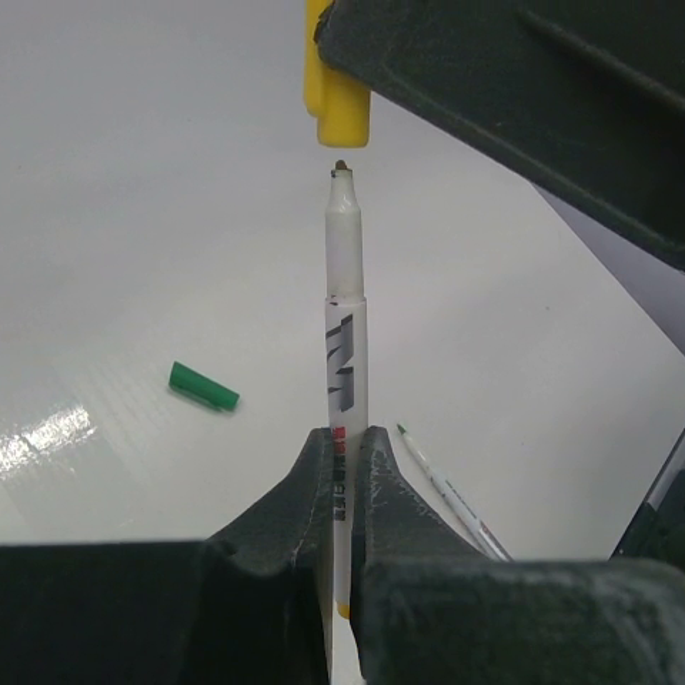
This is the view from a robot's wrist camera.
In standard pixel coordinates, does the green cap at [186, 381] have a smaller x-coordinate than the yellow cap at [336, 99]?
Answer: yes
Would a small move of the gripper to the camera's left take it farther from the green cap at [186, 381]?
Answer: no
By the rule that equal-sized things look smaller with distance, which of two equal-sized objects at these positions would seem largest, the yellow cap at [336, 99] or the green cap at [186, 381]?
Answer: the yellow cap
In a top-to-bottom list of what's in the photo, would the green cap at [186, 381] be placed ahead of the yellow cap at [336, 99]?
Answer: no
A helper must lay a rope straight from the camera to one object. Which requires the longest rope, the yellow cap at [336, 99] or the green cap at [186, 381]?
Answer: the green cap
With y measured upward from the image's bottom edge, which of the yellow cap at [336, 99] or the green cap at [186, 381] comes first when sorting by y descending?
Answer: the yellow cap
